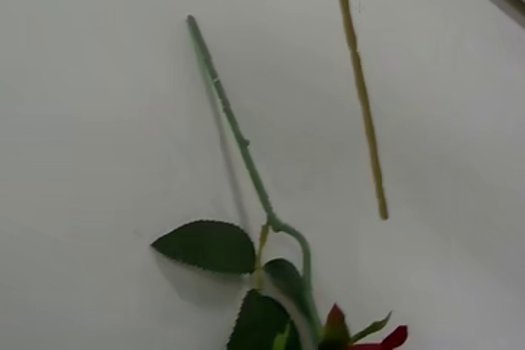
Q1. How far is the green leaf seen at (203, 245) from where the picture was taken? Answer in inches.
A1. It's roughly 12.1 in from the lens.

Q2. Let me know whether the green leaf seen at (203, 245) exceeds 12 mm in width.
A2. Yes

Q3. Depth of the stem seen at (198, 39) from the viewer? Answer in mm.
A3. I'd say 438 mm.

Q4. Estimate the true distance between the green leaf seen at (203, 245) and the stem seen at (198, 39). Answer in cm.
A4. I'd say 18.3 cm.

